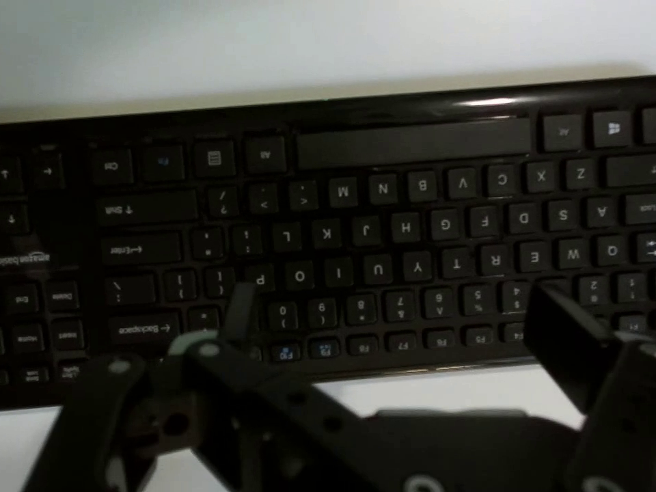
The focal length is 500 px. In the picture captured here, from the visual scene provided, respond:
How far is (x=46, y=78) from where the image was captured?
0.763 feet

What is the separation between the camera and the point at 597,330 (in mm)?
132

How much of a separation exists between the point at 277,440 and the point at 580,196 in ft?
0.70

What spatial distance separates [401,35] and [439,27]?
1.9 centimetres

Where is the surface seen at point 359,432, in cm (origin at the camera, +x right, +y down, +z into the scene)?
(0.5, 3.1, 8.3)

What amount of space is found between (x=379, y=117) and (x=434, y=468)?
188mm

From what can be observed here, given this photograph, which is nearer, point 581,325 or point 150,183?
point 581,325

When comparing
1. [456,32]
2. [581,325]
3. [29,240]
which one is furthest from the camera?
[456,32]

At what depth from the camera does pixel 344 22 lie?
0.796 feet

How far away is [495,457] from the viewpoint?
0.09 m

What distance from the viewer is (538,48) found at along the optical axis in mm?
253

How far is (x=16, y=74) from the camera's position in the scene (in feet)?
0.76

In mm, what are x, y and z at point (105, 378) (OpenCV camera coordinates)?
(-46, 27, 100)

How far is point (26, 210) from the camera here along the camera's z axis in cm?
22.3

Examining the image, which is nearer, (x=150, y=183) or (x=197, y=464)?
(x=150, y=183)

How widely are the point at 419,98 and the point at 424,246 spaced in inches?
2.74

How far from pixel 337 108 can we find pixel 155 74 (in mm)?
90

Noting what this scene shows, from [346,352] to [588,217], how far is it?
13.2cm

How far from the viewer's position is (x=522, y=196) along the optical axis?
0.809 ft

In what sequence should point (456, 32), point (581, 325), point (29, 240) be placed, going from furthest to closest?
point (456, 32) > point (29, 240) > point (581, 325)

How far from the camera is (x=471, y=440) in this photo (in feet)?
0.30

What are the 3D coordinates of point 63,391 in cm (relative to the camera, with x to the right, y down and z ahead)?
(-12.8, 7.0, 23.4)
